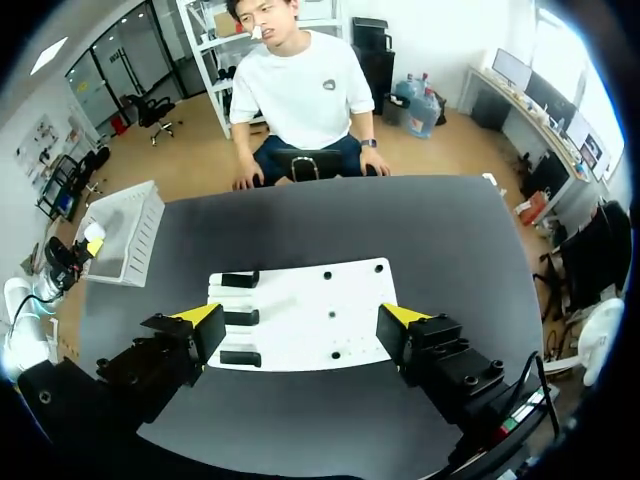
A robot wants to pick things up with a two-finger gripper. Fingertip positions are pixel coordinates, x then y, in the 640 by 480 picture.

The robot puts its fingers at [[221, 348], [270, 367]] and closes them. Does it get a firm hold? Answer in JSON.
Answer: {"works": true}

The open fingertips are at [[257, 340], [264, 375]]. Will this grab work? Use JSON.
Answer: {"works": true}

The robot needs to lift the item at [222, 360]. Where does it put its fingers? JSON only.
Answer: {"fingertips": [[245, 344], [245, 370]]}

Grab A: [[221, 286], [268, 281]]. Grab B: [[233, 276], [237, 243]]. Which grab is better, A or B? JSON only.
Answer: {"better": "A", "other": "finger_hits_object"}

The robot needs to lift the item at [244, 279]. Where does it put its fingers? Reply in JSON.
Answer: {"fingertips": [[243, 295], [244, 270]]}

